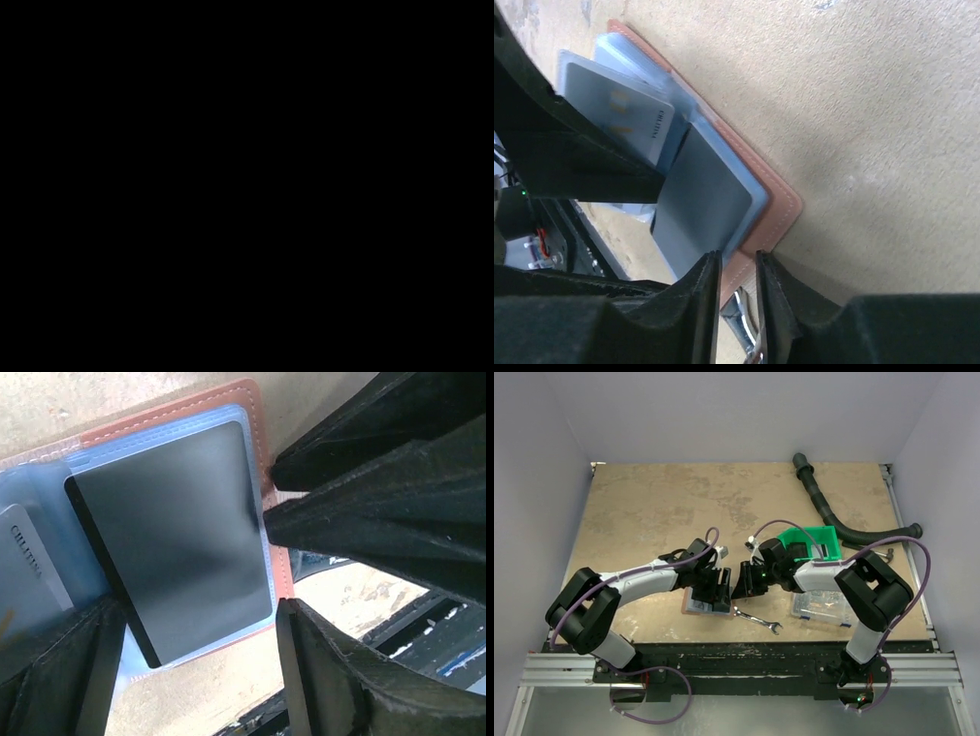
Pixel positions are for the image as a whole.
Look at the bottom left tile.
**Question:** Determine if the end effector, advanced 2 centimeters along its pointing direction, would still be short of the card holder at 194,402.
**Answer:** yes

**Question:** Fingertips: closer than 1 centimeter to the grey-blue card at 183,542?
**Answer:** no

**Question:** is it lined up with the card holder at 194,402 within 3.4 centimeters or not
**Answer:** no

